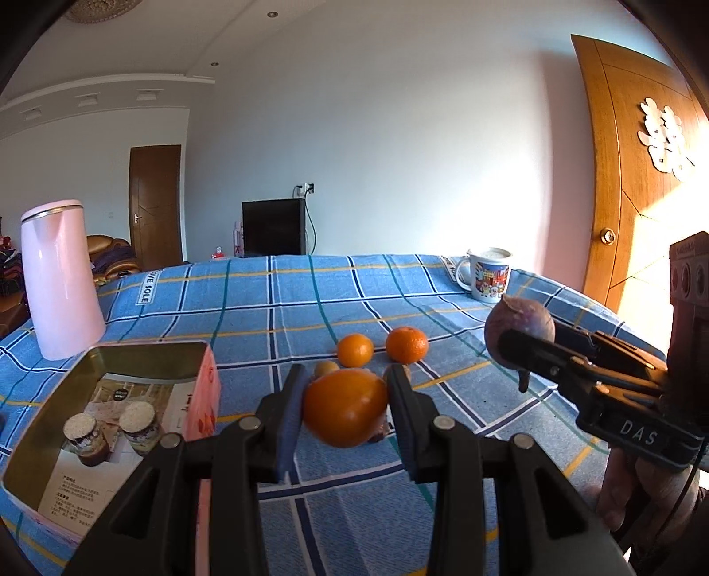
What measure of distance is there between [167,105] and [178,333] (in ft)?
15.194

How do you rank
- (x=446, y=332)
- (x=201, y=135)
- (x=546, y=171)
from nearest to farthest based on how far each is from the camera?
(x=446, y=332) < (x=546, y=171) < (x=201, y=135)

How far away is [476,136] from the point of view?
3.294ft

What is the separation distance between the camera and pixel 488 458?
62 millimetres

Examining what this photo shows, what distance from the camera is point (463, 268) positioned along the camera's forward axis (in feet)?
1.817

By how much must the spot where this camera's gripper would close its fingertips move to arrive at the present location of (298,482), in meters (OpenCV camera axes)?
(-0.031, 0.080, 0.013)

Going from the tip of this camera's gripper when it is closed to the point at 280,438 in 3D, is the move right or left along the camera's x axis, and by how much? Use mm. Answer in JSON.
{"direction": "left", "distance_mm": 20}

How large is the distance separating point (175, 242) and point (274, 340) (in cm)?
443.7

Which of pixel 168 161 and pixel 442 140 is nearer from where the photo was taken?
pixel 442 140

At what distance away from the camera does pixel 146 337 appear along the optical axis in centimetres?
30.2

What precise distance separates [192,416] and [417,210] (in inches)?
54.78

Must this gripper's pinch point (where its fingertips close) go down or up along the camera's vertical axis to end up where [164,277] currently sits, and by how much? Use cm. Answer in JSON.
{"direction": "up", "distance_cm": 8.2}

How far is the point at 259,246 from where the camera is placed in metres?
2.023

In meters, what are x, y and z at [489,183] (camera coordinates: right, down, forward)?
(0.664, -0.557, 1.047)

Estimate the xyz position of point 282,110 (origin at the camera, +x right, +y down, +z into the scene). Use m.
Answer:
(-0.516, -1.555, 1.745)

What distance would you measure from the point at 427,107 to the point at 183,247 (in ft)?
13.671

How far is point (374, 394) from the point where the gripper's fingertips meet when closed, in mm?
28

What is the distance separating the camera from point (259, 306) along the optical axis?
0.415 metres

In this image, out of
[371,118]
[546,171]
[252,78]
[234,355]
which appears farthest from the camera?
[252,78]

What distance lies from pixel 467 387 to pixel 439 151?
128.6 centimetres

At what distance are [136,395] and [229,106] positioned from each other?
10.732 ft

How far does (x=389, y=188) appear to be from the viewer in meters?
1.389

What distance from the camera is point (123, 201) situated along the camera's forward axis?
277.6cm

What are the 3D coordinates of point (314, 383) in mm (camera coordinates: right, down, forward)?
(-13, 33, 109)

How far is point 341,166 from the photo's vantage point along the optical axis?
1.552 meters

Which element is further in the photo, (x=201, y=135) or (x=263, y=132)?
(x=201, y=135)

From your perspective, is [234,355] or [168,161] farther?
[168,161]
